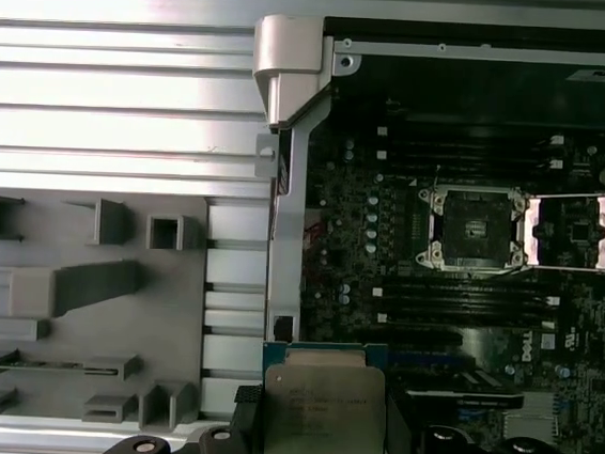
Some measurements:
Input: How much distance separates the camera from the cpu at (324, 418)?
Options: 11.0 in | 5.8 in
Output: 5.8 in
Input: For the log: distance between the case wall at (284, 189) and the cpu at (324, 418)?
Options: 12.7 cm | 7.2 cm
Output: 12.7 cm
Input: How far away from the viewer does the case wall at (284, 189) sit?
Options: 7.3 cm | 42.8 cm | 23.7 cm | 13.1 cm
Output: 23.7 cm
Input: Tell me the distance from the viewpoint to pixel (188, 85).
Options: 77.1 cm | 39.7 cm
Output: 39.7 cm
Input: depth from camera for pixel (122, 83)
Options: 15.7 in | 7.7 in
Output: 15.7 in
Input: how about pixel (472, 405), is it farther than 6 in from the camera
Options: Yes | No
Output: Yes
